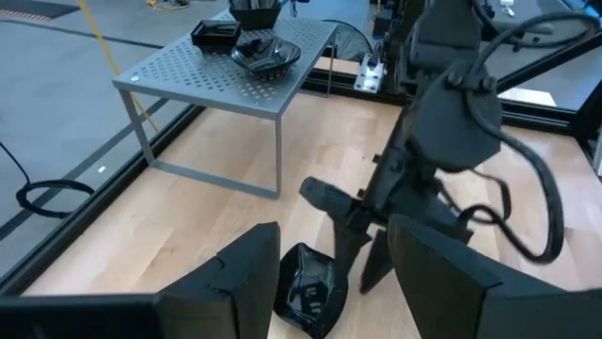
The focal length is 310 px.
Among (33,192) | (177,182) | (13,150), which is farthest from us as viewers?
(13,150)

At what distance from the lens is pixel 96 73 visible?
2.453m

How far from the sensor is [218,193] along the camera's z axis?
0.458 metres

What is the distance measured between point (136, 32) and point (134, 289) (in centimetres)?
344.5

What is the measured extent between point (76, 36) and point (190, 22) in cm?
109.5

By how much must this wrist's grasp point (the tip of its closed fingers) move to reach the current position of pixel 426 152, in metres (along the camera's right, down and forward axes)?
(0.079, -0.034, 0.111)

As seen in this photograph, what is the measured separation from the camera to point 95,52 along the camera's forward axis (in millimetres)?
2732

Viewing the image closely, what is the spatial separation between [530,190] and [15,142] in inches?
98.07

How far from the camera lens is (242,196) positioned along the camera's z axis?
1.499 feet

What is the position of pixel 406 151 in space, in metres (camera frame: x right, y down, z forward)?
(0.096, -0.020, 0.283)

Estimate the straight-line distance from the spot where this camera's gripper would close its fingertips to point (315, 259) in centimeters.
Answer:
24.9

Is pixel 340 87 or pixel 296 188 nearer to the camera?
pixel 296 188

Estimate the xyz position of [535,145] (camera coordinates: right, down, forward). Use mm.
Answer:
(436, -51, 566)

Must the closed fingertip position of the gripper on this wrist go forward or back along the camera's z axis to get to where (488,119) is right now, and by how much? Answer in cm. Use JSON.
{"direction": "forward", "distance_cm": 10.4}

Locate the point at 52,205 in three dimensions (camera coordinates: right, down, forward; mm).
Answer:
(-1209, 160, 1448)

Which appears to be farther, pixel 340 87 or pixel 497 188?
pixel 340 87

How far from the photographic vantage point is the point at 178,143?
539mm

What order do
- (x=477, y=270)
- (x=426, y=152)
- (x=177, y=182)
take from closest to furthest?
(x=477, y=270), (x=426, y=152), (x=177, y=182)

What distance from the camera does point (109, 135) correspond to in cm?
189.0

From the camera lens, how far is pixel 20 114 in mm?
2018

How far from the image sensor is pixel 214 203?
17.50 inches

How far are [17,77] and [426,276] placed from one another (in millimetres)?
3302

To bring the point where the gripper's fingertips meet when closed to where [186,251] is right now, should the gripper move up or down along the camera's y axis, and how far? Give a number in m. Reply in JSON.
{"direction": "down", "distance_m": 0.082}

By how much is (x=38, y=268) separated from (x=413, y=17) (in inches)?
25.86

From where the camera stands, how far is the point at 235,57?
38.0cm

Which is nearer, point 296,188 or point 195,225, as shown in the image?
point 195,225
